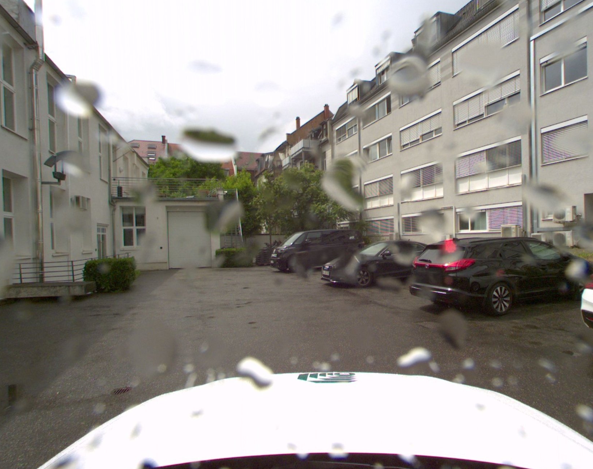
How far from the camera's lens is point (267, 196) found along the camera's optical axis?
2810cm

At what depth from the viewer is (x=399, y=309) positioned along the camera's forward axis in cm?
716

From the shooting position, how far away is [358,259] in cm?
1056

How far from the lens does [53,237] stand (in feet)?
46.1

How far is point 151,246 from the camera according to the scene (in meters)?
20.5

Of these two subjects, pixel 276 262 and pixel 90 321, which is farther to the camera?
pixel 276 262

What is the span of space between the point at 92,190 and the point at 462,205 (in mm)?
19024

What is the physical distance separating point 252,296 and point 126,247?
13890mm

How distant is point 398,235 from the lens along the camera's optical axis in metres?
24.7

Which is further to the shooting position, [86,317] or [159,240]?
[159,240]

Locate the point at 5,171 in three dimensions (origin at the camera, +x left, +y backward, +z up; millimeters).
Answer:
(8009, -10435, 1709)

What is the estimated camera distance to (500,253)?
6526 mm

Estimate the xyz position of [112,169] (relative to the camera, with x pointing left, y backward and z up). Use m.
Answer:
(10.86, -21.96, 3.81)

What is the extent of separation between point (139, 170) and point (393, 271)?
24.3 meters

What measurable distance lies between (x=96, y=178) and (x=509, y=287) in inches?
724

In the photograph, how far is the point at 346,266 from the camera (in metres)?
10.5

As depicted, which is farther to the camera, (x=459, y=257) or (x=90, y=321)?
(x=90, y=321)

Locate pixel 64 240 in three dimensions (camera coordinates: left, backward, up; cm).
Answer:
(879, -1417, -25)

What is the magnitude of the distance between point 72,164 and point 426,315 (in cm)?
1500

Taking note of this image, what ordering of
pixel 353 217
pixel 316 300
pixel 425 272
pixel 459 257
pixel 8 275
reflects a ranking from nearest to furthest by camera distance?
pixel 459 257 → pixel 425 272 → pixel 316 300 → pixel 8 275 → pixel 353 217

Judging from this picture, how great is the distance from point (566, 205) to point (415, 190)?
10.6 m

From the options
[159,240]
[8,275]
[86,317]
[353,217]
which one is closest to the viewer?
[86,317]

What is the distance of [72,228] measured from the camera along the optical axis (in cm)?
1485
